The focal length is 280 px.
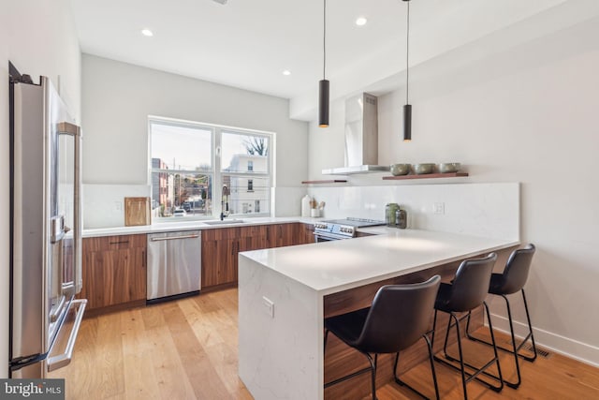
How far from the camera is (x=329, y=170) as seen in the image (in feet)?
12.7

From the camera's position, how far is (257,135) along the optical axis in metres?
4.67

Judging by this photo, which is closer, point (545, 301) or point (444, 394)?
point (444, 394)

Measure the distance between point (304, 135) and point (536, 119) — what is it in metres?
3.34

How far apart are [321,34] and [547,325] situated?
3.25 m

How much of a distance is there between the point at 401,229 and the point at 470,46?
185 cm

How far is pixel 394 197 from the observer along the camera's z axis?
3.47 meters

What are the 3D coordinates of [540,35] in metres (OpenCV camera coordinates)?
(1.90, -1.30, 2.24)

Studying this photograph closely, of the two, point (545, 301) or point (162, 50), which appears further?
point (162, 50)

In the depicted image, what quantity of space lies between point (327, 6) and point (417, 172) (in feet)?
5.88

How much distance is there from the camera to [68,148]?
137 cm

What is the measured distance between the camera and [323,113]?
1984mm

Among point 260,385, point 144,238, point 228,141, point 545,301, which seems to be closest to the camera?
point 260,385

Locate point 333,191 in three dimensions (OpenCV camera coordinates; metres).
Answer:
(0.53, -0.13, 4.45)

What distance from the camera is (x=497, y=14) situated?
88.4 inches

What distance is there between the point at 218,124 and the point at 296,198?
5.74 feet

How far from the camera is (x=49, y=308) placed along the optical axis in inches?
44.1

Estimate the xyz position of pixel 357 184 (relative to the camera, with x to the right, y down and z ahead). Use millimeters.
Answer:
(838, -232, 4137)

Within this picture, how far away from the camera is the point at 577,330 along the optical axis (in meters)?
2.14

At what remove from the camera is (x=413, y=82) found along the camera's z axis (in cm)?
321

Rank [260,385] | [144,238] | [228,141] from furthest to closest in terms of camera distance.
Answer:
1. [228,141]
2. [144,238]
3. [260,385]

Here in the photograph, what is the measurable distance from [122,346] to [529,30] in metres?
4.10

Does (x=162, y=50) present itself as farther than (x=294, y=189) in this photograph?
No
